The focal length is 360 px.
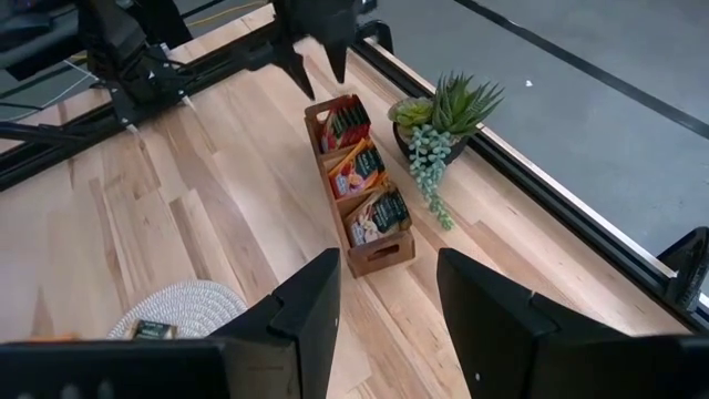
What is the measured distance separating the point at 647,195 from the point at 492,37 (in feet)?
3.780

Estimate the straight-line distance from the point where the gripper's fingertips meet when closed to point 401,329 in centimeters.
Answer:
30.6

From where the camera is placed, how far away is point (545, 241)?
41.7 cm

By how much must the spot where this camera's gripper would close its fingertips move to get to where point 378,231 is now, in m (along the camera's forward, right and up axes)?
(0.291, 0.008, -0.017)

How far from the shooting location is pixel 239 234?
1.594ft

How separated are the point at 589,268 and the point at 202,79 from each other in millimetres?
689

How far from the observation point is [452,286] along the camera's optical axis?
91mm

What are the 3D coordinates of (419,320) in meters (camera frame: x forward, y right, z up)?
(0.390, 0.063, -0.133)

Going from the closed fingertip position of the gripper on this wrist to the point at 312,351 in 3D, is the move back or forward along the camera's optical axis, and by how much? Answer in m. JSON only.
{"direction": "back", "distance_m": 0.041}

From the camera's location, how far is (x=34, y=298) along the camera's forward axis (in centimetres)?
47.4

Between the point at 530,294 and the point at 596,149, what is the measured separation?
1.703 meters

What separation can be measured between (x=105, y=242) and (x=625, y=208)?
1569 millimetres

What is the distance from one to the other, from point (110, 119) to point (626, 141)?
1.766 m

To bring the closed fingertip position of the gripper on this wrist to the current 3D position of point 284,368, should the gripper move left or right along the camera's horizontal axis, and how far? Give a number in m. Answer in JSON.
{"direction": "left", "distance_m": 0.022}

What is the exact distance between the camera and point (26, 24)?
73.8 cm

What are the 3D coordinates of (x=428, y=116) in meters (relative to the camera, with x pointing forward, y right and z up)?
(0.440, 0.082, 0.101)

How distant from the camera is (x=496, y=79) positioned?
1790 mm

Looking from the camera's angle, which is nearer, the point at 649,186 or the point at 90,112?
the point at 90,112

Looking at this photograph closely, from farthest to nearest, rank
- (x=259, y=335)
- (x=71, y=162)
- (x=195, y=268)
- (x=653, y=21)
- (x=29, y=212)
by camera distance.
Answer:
(x=653, y=21)
(x=71, y=162)
(x=29, y=212)
(x=195, y=268)
(x=259, y=335)

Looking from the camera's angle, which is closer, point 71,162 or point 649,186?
point 71,162

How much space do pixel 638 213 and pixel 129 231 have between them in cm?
156.2

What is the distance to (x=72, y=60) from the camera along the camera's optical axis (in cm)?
79.9

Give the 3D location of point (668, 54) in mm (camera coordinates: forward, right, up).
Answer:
(1705, 1477, 694)

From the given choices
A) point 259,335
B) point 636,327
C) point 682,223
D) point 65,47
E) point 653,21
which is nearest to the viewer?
point 259,335

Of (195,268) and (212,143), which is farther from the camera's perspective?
(212,143)

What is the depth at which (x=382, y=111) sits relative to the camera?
0.574 metres

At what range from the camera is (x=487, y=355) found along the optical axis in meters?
0.074
